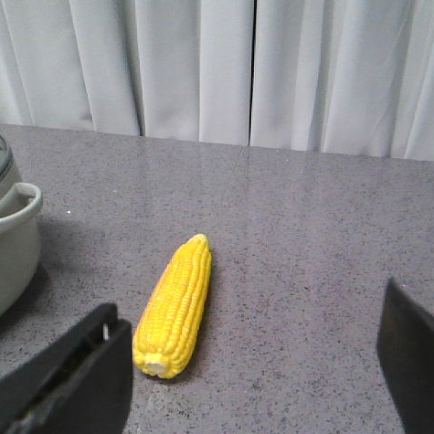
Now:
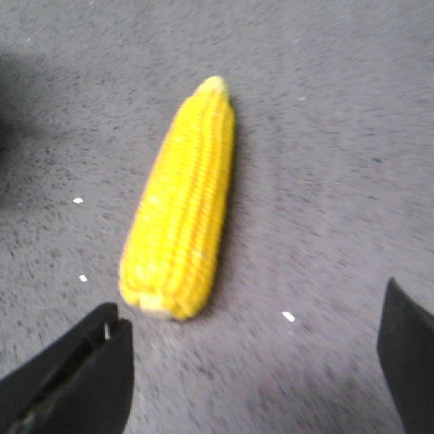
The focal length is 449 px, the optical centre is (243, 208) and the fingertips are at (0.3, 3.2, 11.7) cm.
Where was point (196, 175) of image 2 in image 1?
[187, 285]
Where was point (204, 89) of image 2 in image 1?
[193, 240]
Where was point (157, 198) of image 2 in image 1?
[161, 297]
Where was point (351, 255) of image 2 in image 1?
[287, 344]
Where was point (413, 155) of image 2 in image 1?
[329, 286]
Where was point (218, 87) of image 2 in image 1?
[202, 239]
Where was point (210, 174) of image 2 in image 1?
[196, 285]
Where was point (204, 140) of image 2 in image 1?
[192, 266]
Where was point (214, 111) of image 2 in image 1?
[199, 251]
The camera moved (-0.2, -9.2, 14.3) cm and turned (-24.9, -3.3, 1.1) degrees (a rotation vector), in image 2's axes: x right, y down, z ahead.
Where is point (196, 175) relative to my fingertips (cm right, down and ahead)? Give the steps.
Same point in image 1: (187, 285)
Lens distortion: small
Corrected for the turn = (187, 285) rotated by (24.9, 3.3, -1.1) degrees = (212, 87)
Parallax in y = 87 − 175 = -88 px
Pixels from centre = 87 − 208 = -121 px
Depth = (focal length × move down − pixels from centre × move ahead) ÷ parallax = (449 × (-9.2) − (-121) × 14.3) ÷ (-88) = (-4130.8 − (-1730.3)) ÷ (-88) = -2400.5 ÷ (-88) = 27.3 cm
Right of the camera = (x − centre x) × depth ÷ focal length = (196 − 243) × 27.3 ÷ 449 = -2.9 cm
Down from the camera = (y − centre y) × depth ÷ focal length = (175 − 208) × 27.3 ÷ 449 = -2.0 cm
Offset = (right, down, depth) − fingertips = (-2.9, -2.0, 27.3) − (0.3, 3.2, 11.7) = (-3.2, -5.2, 15.6) cm
Is that point where the fingertips would close? no
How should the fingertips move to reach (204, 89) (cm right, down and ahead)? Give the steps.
Same point in image 1: (193, 240)
Lens distortion: small
Corrected for the turn = (193, 240) rotated by (24.9, 3.3, -1.1) degrees = (216, 38)
Parallax in y = 38 − 89 = -51 px
Pixels from centre = 38 − 208 = -170 px
Depth = (focal length × move down − pixels from centre × move ahead) ÷ parallax = (449 × (-9.2) − (-170) × 14.3) ÷ (-51) = (-4130.8 − (-2431)) ÷ (-51) = -1699.8 ÷ (-51) = 33.3 cm
Right of the camera = (x − centre x) × depth ÷ focal length = (204 − 243) × 33.3 ÷ 449 = -2.9 cm
Down from the camera = (y − centre y) × depth ÷ focal length = (89 − 208) × 33.3 ÷ 449 = -8.8 cm
Offset = (right, down, depth) − fingertips = (-2.9, -8.8, 33.3) − (0.3, 3.2, 11.7) = (-3.2, -12.0, 21.6) cm
Is that point where the fingertips would close? no
